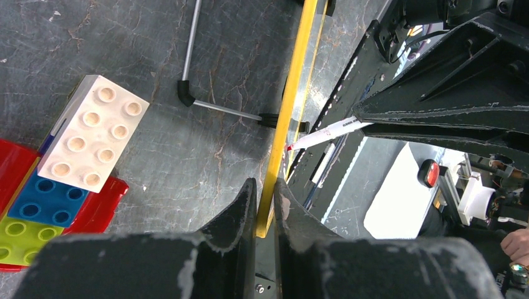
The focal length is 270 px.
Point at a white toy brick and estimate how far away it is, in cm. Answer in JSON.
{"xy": [105, 109], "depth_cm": 15.6}
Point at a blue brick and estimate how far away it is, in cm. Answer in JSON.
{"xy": [48, 202], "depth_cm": 16.1}
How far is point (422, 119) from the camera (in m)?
0.15
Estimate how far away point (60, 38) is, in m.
0.19
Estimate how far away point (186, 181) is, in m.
0.28
